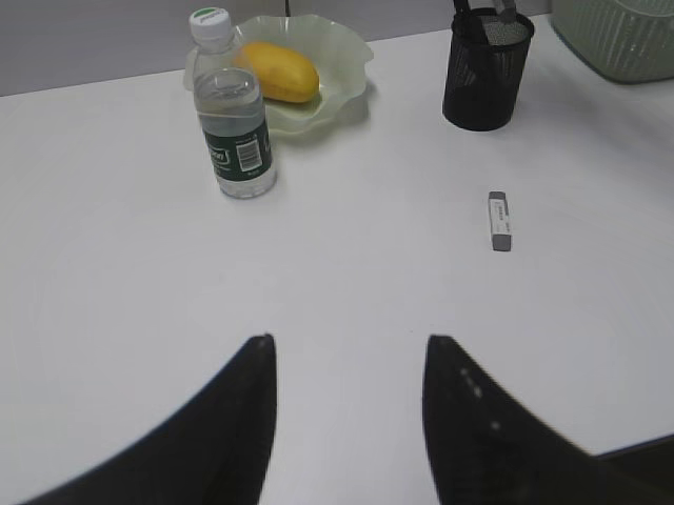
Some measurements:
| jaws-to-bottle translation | Left: 4 in, then up: 1 in, then forward: 13 in. |
